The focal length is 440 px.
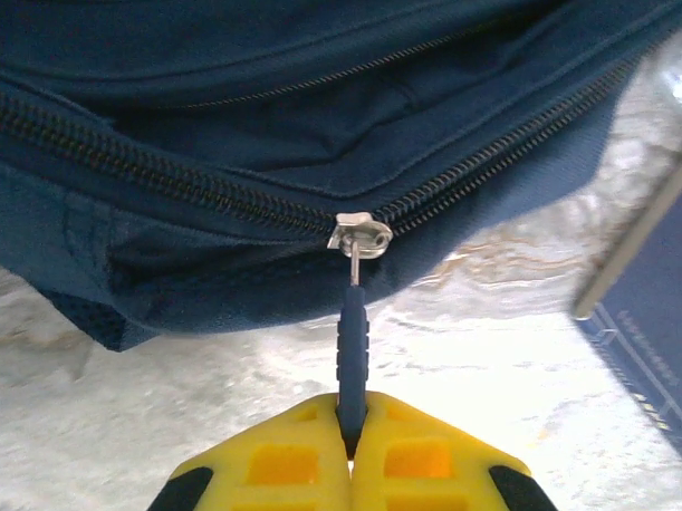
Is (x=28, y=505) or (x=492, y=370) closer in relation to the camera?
(x=28, y=505)

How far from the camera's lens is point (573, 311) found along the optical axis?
211 millimetres

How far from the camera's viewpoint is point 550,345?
8.06 inches

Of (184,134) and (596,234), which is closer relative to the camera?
(184,134)

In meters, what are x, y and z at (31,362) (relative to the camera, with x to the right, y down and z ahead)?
(-0.097, 0.033, 0.134)

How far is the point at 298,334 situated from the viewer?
163 mm

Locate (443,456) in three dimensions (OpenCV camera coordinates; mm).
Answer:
(16, 31, 68)

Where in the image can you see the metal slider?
[359,231]

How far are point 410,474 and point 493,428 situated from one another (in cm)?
13.7

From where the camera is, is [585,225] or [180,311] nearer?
[180,311]

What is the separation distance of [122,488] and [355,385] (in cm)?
10.9

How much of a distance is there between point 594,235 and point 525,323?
6.2 cm

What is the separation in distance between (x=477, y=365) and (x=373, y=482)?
141 mm

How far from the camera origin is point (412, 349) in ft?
0.588

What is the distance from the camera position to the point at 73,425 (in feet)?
0.447

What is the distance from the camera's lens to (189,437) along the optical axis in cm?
14.8

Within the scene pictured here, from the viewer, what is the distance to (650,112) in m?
0.239

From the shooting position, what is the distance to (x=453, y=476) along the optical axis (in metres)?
0.061
